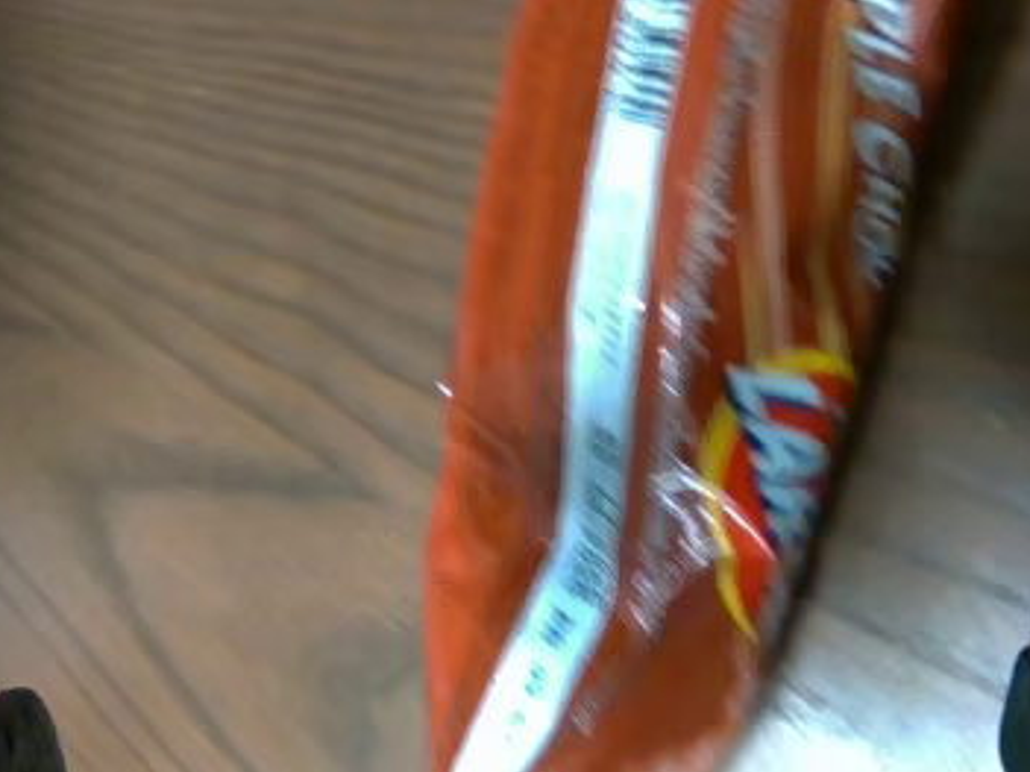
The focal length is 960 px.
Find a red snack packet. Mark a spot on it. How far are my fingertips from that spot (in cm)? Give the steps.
Where the fingertips would meet: at (514, 754), depth: about 9.5 cm
Red snack packet: at (738, 22), depth: about 9.0 cm
Forward = object depth - fingertip depth = 9.0 - 9.5 = -0.5 cm
Right of the fingertips: about 2.1 cm
Down from the fingertips: about -7.1 cm
Total distance = sqrt(forward^2 + right^2 + down^2) = sqrt((-0.5)^2 + 2.1^2 + (-7.1)^2) = 7.4 cm
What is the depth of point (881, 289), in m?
0.100
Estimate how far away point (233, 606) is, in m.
0.190
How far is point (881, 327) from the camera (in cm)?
10.2
